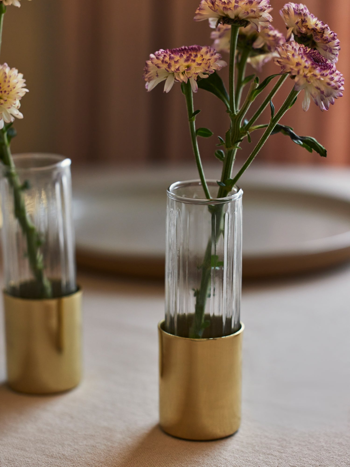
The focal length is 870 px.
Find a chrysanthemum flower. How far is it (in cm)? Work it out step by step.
Location: (181, 65)
Edge pixels: (142, 75), (220, 58)
Apparent size = √((220 − 142)² + (75 − 58)²) = 80 px
Physical size ≈ 4.2 cm
Depth = focal length × physical size / apparent size = 870 × 4.2 / 80 = 45.7 cm
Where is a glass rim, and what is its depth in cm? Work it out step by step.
Location: (202, 200)
Edge pixels: (166, 190), (241, 196)
Apparent size = √((241 − 166)² + (196 − 190)²) = 75 px
Physical size ≈ 4.3 cm
Depth = focal length × physical size / apparent size = 870 × 4.3 / 75 = 49.9 cm
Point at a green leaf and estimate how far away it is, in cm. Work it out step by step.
Location: (301, 140)
Edge pixels: (274, 126), (326, 153)
Apparent size = √((326 − 274)² + (153 − 126)²) = 59 px
Physical size ≈ 3.2 cm
Depth = focal length × physical size / apparent size = 870 × 3.2 / 59 = 47.2 cm
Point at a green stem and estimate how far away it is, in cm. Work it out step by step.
Location: (193, 135)
Edge pixels: (187, 81), (206, 198)
Apparent size = √((206 − 187)² + (198 − 81)²) = 119 px
Physical size ≈ 6.6 cm
Depth = focal length × physical size / apparent size = 870 × 6.6 / 119 = 48.3 cm
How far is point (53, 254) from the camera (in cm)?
58.0
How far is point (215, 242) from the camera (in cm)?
49.9
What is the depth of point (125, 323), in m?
0.686
